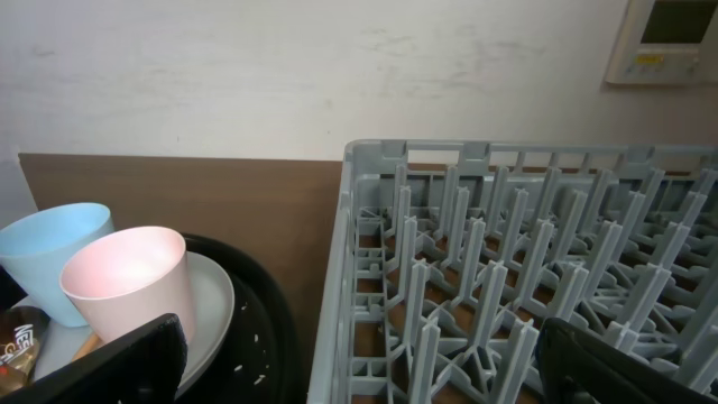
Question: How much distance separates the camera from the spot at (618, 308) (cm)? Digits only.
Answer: 31

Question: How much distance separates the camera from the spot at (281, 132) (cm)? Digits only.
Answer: 61

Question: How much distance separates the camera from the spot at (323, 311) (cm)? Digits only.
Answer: 19

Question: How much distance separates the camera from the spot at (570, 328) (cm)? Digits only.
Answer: 8

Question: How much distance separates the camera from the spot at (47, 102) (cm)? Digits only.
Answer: 61

